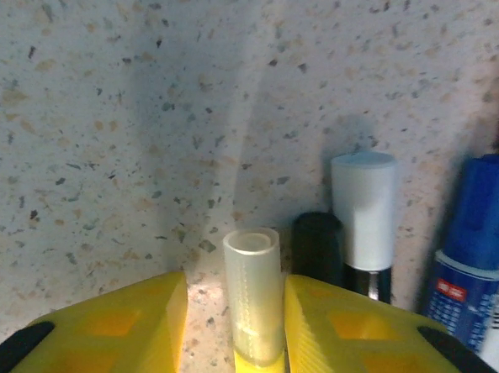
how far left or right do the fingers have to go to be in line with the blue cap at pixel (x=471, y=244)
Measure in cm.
Roughly 7.3 cm to the right for the blue cap at pixel (x=471, y=244).
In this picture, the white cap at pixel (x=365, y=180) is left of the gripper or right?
Right, no doubt.
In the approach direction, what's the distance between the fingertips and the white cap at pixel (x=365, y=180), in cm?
It's 0.8 cm.
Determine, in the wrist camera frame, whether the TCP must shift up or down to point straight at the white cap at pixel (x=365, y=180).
Looks like up.
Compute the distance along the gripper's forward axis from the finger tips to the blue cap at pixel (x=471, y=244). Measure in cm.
Around 1.3 cm forward.
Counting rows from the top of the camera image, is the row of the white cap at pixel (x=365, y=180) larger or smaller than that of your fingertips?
The row number is smaller for the white cap at pixel (x=365, y=180).
